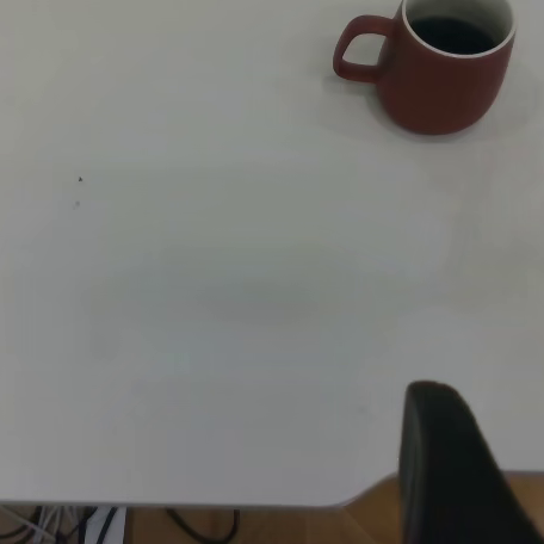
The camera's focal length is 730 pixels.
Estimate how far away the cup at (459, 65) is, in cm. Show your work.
Physical size ≈ 9.4 cm
Endpoints: (396, 14), (496, 96)
Size in the image = √((496 − 396)² + (96 − 14)²) = 129 px
Depth = focal length × physical size ÷ size in the image = 730 × 9.4 ÷ 129 = 53.2 cm
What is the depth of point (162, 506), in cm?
45.1
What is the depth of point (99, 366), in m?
0.484
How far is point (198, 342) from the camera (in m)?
0.491
